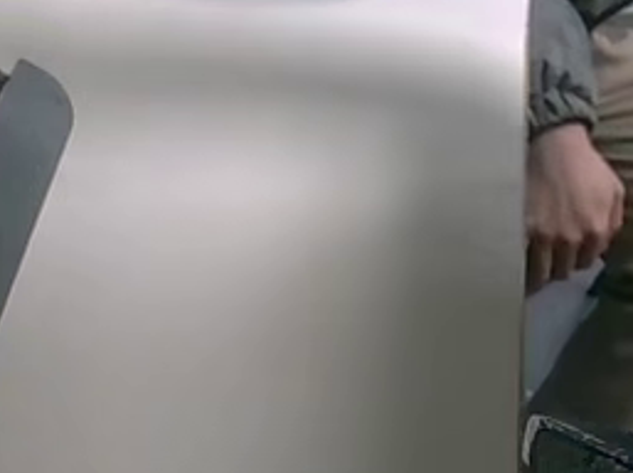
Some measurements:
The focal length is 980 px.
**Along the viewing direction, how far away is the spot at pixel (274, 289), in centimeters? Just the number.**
26.9

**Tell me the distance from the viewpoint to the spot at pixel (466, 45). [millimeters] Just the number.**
450

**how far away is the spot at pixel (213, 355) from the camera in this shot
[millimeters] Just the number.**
240

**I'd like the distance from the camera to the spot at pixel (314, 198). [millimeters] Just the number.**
314

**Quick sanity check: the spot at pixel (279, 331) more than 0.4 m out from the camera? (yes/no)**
No

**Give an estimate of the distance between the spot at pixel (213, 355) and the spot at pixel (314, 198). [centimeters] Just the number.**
8.8

